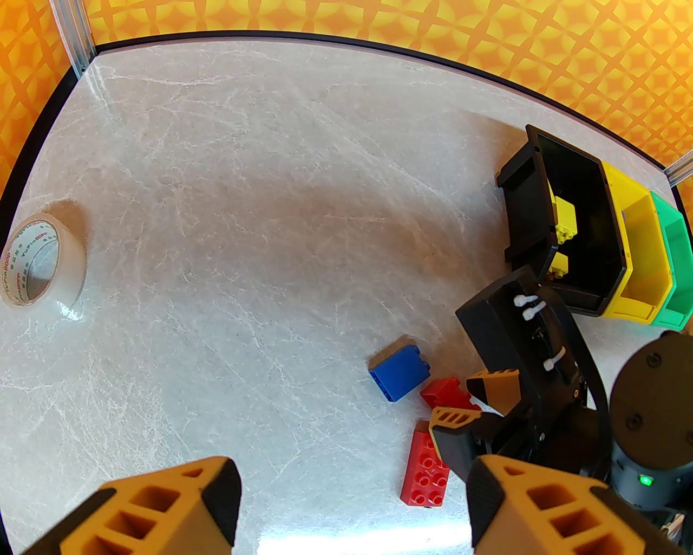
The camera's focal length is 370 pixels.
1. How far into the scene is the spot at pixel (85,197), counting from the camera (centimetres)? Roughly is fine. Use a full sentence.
Relative to the camera, the spot at pixel (85,197) sits at a depth of 28 cm.
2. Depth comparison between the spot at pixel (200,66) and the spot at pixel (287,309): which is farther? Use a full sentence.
Comparing the spot at pixel (287,309) and the spot at pixel (200,66), the more distant object is the spot at pixel (200,66).
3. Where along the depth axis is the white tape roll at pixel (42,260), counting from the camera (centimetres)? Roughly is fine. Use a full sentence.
The camera is separated from the white tape roll at pixel (42,260) by 26 cm.
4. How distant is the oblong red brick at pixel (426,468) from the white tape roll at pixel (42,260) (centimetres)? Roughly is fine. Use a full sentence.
Measured in 3D, the distance from the white tape roll at pixel (42,260) to the oblong red brick at pixel (426,468) is 40 cm.
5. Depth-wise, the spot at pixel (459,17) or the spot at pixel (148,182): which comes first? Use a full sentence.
Comparing how far the spot at pixel (459,17) and the spot at pixel (148,182) are from the camera, the nearer is the spot at pixel (148,182).
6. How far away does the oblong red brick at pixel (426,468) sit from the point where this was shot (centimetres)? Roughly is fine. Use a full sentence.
The oblong red brick at pixel (426,468) lies at roughly 26 cm from the camera.
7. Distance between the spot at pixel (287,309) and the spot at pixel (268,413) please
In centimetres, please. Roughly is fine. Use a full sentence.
Going straight from the spot at pixel (287,309) to the spot at pixel (268,413) covers 9 cm.
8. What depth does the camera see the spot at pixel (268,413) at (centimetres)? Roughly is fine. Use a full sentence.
The camera sees the spot at pixel (268,413) at a depth of 27 cm.
